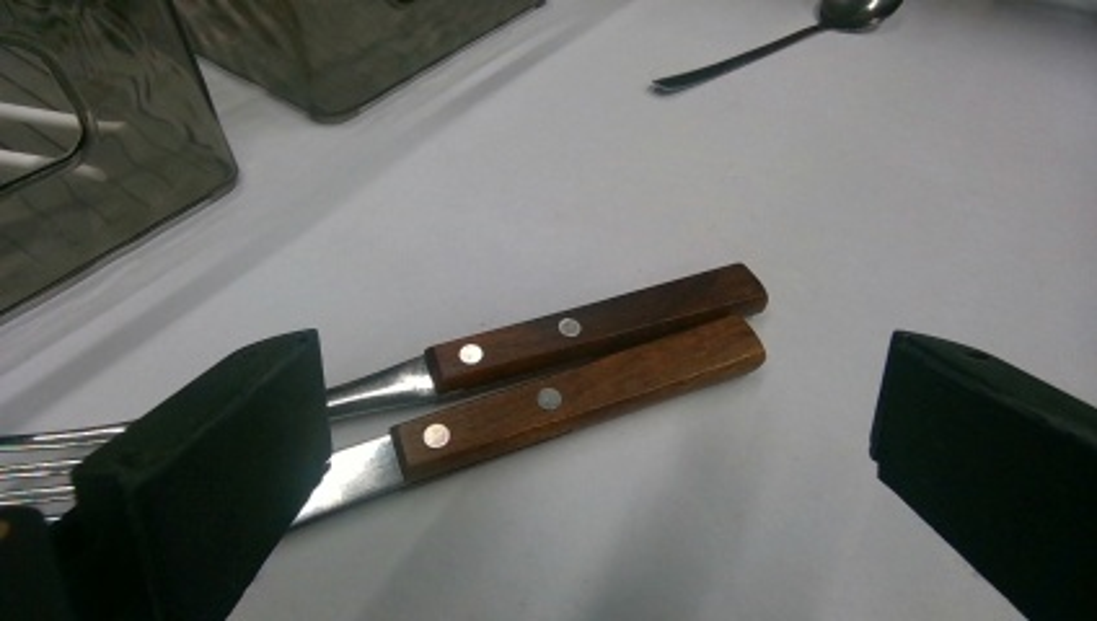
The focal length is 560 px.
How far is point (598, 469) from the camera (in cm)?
13.8
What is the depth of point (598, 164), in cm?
21.0
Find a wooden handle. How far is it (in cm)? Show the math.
Pixel: (523, 415)
Edge pixels: (400, 456), (756, 337)
Size in pixels = sqrt((756 - 400)^2 + (456 - 337)^2) = 375 px
Actual size: about 9.8 cm
Distance from the camera = focal length * actual size / size in pixels = 560 * 9.8 / 375 = 14.6 cm
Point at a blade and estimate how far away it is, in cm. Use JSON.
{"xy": [363, 474], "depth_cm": 12.6}
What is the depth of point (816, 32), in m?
0.297
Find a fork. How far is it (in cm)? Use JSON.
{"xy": [474, 363], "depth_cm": 14.0}
